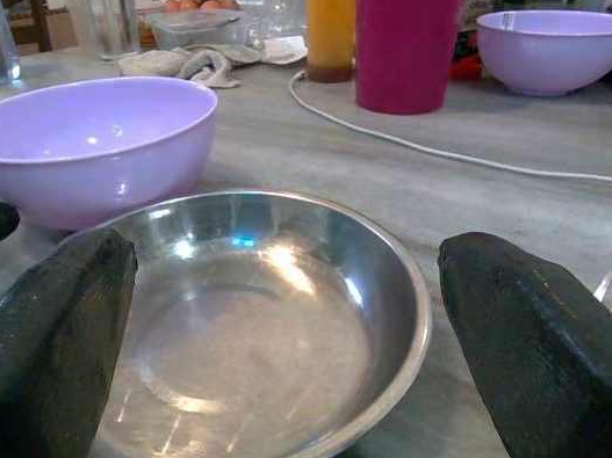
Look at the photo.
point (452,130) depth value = 398 mm
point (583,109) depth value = 433 mm
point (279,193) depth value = 234 mm
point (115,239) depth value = 90 mm
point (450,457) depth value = 148 mm
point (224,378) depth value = 175 mm
